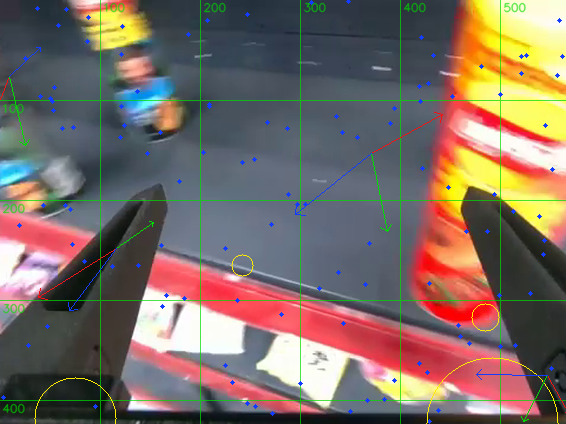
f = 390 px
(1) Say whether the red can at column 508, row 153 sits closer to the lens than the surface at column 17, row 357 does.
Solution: no
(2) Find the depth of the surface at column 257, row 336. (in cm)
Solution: 69.7 centimeters
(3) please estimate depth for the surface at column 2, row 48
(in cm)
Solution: 67.1 centimeters
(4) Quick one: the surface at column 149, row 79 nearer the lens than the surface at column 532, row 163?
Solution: no
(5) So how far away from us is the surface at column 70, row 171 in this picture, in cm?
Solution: 38.6 centimeters
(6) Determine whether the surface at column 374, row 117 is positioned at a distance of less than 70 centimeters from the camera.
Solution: yes
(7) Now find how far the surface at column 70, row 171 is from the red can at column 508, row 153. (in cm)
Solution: 38.3 centimeters
